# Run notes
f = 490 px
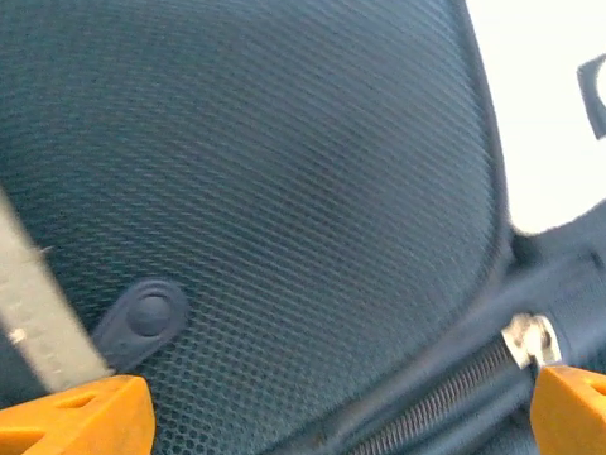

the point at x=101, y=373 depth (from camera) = 10.3 cm
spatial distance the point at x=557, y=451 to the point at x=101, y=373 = 8.8 cm
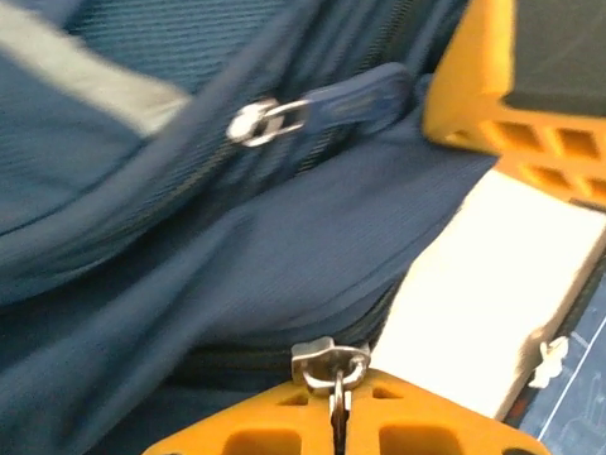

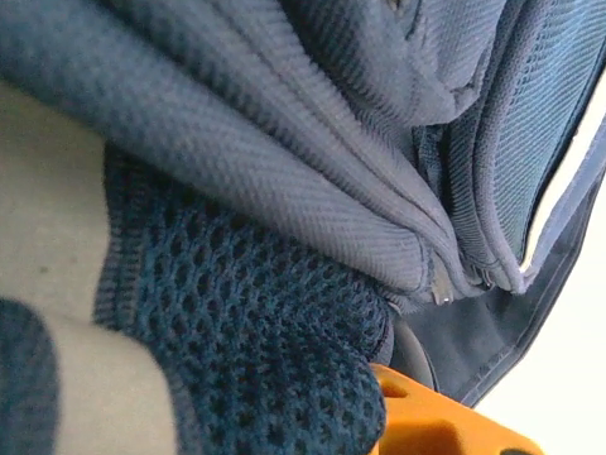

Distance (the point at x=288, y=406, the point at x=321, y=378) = 0.6 cm
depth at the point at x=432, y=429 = 7.1 cm
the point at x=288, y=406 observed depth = 5.7 cm
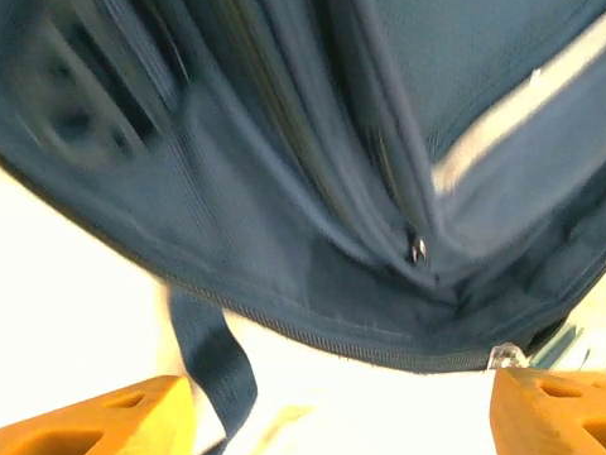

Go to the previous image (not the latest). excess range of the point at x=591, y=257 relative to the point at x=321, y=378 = 57.6 cm
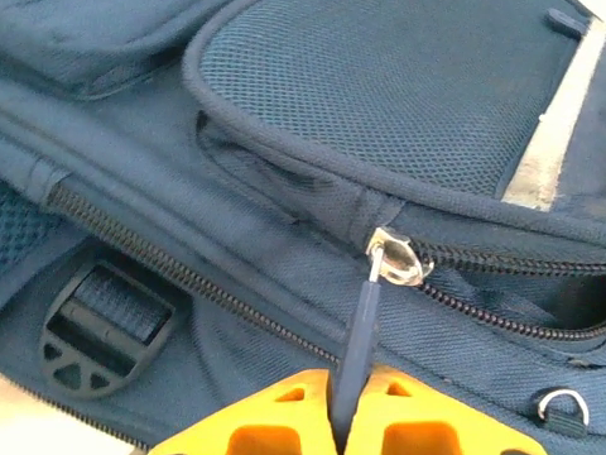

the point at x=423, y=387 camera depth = 8.2 cm
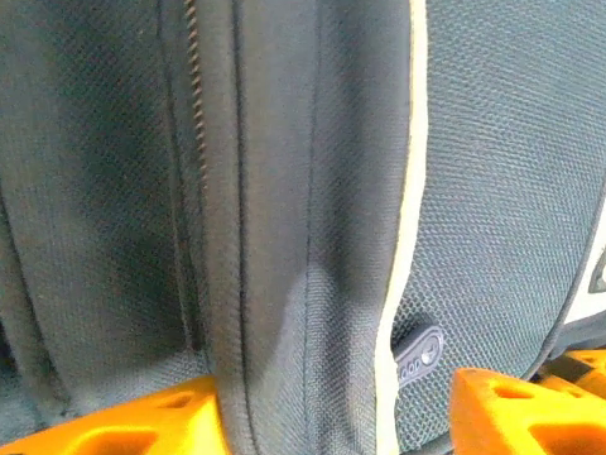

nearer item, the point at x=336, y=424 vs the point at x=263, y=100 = the point at x=263, y=100
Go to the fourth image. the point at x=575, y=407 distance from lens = 7.2 cm
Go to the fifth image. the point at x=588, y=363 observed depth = 11.7 cm
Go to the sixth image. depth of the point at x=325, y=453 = 10.4 cm
